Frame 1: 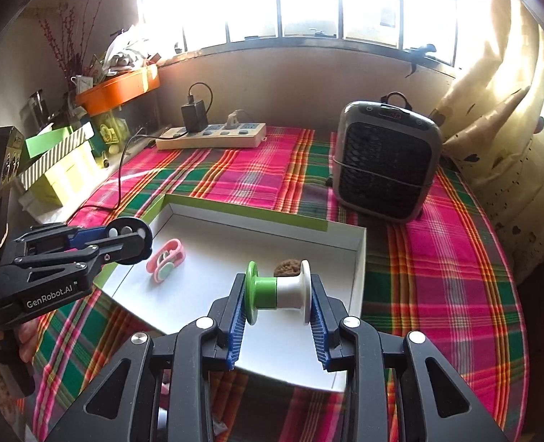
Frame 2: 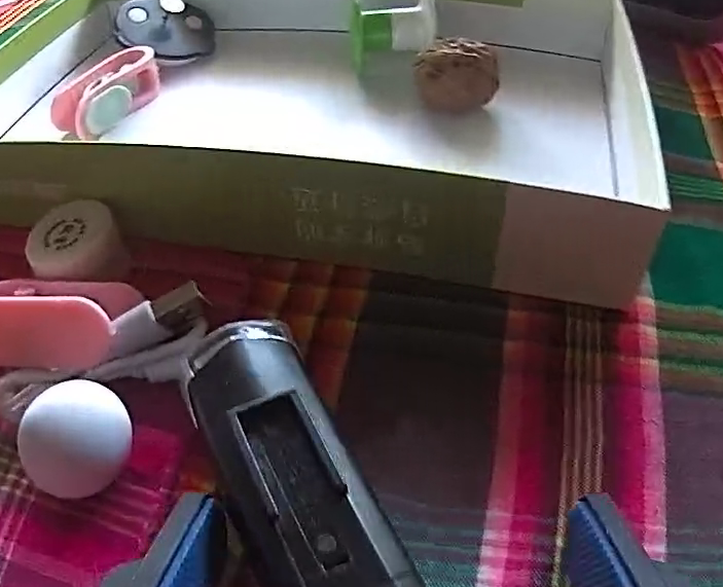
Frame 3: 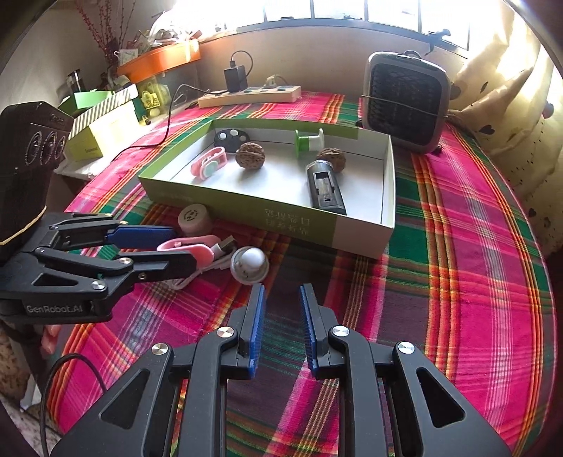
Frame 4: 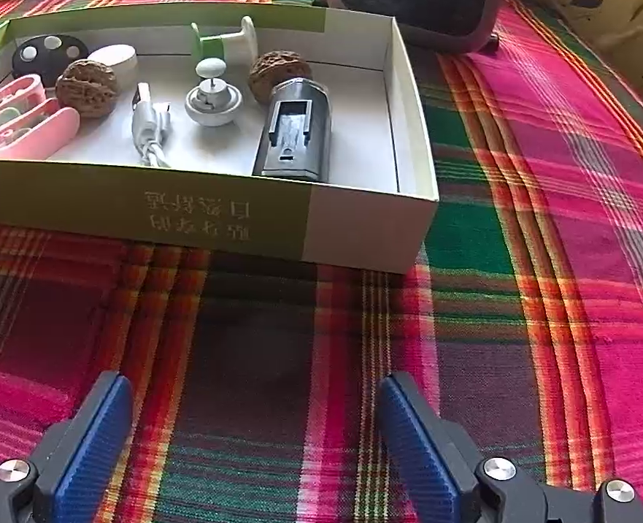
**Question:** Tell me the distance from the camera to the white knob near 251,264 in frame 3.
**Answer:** 12.8 cm.

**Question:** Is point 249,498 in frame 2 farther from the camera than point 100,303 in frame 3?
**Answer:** Yes.

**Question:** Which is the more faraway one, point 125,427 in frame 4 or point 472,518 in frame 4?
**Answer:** Point 125,427 in frame 4.

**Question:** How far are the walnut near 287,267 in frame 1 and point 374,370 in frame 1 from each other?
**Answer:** 13.8 cm.

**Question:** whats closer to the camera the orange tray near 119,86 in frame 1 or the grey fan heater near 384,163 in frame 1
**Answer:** The grey fan heater.

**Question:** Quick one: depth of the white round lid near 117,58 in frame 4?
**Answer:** 19.5 cm.

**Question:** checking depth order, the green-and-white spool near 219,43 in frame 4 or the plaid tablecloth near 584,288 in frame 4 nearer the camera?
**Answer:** The plaid tablecloth.

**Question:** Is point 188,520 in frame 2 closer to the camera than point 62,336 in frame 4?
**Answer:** Yes.

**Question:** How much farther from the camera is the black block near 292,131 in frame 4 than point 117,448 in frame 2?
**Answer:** 3.9 cm.

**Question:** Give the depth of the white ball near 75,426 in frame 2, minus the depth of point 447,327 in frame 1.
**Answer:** -2.8 cm.

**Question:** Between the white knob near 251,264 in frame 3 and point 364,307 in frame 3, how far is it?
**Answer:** 7.7 cm.

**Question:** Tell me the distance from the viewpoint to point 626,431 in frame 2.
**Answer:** 13.2 cm.

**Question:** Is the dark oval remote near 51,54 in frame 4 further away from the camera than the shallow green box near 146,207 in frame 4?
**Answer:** Yes.

